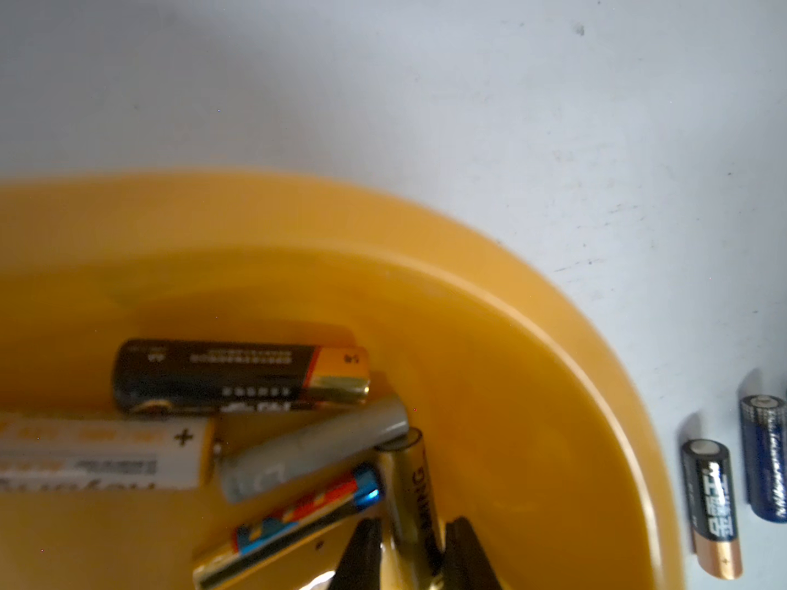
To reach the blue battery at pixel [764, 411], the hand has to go right.
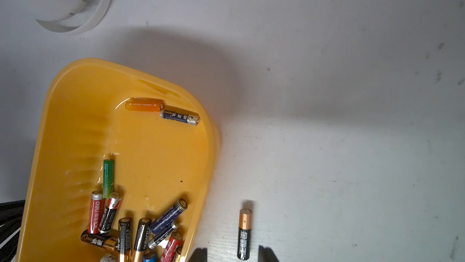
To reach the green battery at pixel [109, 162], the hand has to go left.
